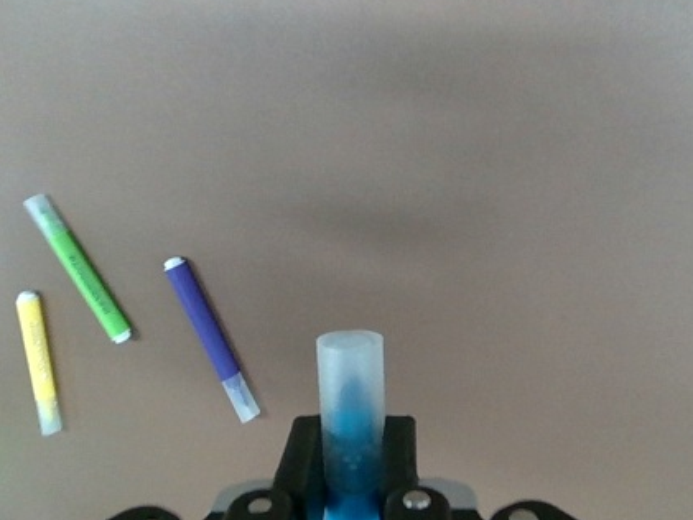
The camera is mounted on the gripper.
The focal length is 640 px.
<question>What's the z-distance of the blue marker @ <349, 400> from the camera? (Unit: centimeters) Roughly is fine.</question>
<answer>approximately 15 centimeters</answer>
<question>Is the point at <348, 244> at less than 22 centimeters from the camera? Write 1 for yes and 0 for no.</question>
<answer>0</answer>
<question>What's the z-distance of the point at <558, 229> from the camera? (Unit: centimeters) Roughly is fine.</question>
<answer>approximately 36 centimeters</answer>
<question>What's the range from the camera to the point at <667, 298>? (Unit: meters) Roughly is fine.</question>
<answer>approximately 0.34 meters</answer>
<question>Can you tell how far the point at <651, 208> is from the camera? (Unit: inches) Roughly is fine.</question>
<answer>approximately 13 inches</answer>
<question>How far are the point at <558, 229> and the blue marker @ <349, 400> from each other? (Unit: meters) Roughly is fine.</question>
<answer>approximately 0.24 meters</answer>
